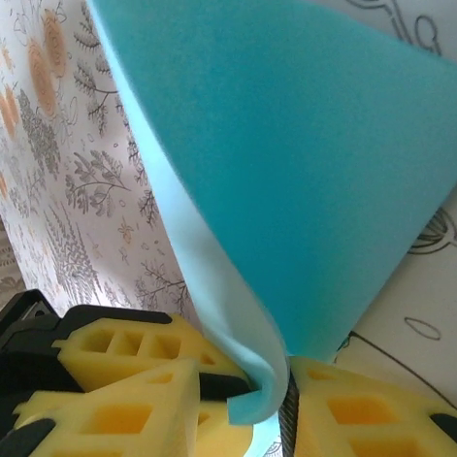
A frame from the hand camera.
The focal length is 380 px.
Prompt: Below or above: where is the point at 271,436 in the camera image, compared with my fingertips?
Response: below

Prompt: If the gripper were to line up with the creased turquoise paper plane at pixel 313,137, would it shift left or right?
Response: right

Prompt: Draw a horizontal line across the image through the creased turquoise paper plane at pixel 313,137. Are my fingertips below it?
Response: yes

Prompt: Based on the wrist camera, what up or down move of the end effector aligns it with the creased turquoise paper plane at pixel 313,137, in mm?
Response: 58 mm up

